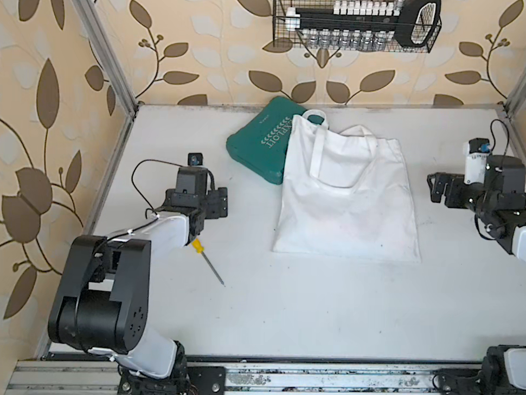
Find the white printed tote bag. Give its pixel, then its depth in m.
(347, 192), 0.993 m
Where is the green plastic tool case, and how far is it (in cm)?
(260, 145), 107.0 cm
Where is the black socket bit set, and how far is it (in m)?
(414, 20), 0.851 m
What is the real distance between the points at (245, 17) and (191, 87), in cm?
30.5
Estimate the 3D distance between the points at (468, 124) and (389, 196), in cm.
38.6
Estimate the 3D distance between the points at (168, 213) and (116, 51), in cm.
65.3
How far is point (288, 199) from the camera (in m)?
0.967
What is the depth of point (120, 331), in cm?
44.8
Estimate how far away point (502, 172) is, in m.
0.676
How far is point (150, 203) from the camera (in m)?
0.773
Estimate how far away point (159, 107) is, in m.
1.233
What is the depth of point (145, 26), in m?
1.050
